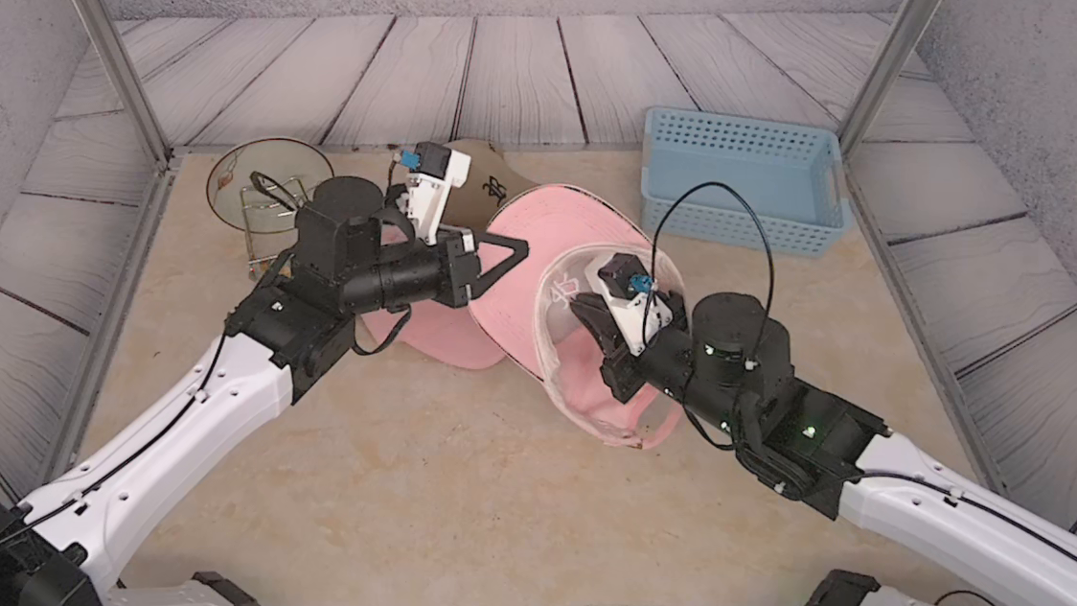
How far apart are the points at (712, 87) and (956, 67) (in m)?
0.33
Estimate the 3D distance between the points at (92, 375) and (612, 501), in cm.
71.3
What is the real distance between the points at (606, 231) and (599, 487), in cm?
35.8
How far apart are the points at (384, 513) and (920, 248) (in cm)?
85.8
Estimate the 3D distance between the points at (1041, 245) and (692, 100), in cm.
51.1
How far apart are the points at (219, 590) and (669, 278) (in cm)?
52.0
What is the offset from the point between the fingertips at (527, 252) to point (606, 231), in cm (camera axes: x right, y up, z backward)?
7.5, 2.0, 0.3
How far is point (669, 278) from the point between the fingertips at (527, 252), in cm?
15.2
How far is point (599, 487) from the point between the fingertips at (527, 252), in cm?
35.3
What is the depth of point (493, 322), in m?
0.69
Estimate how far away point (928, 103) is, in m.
1.05
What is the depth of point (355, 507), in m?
0.85
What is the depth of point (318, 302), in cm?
59.4
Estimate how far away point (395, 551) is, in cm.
82.4
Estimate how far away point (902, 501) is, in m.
0.50
